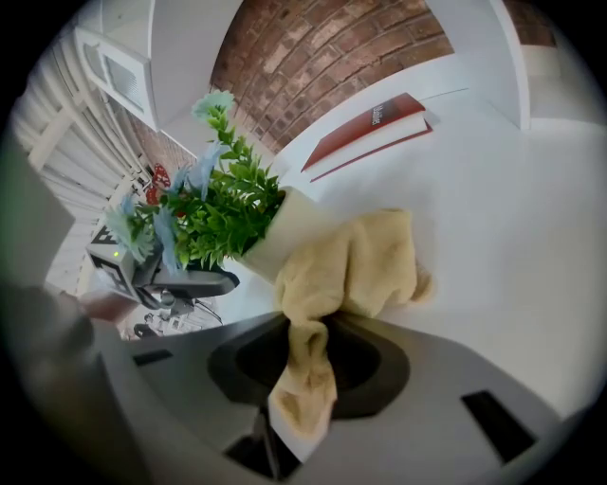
Euclidean the yellow cloth at (356,260)–point (324,205): 14.8 centimeters
point (296,117) farther than the yellow cloth at (356,260) by: 35.0 centimeters
viewer distance to point (349,204): 19.0 centimeters
estimated depth of point (393,206): 13.7 centimeters
